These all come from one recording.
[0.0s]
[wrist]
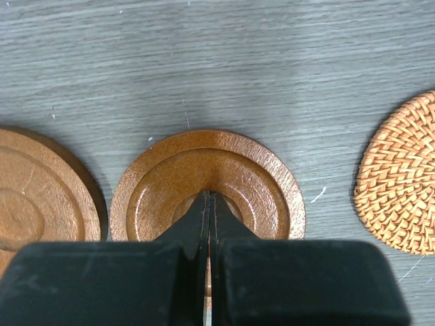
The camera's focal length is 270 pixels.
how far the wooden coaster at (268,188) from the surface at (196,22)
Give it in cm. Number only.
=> 9.2
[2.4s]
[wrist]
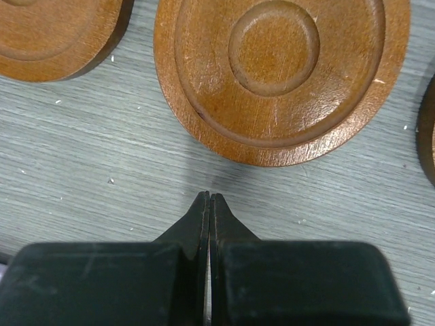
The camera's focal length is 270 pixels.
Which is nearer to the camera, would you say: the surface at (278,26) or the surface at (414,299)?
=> surface at (278,26)
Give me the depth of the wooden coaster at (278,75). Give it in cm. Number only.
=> 12.3
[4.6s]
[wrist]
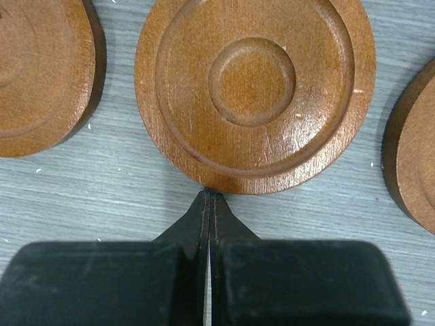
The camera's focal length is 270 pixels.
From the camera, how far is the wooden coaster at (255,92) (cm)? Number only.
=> 12.7
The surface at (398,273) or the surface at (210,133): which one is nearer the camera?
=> surface at (210,133)
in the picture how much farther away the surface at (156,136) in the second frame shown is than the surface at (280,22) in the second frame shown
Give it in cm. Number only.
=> 3.4
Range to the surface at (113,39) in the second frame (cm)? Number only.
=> 12.9
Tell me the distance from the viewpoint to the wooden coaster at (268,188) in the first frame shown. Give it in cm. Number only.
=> 14.4
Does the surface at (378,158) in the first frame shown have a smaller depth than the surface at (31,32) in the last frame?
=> no
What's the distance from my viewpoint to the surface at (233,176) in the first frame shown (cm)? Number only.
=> 14.3
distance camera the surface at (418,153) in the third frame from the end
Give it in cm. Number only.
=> 14.2
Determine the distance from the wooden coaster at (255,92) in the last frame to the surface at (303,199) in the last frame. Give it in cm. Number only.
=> 6.5
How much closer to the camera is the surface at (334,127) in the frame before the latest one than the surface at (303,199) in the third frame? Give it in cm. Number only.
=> 2.3
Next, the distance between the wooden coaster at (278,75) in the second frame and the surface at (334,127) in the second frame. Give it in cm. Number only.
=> 3.6
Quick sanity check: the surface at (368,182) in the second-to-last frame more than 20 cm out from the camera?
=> no
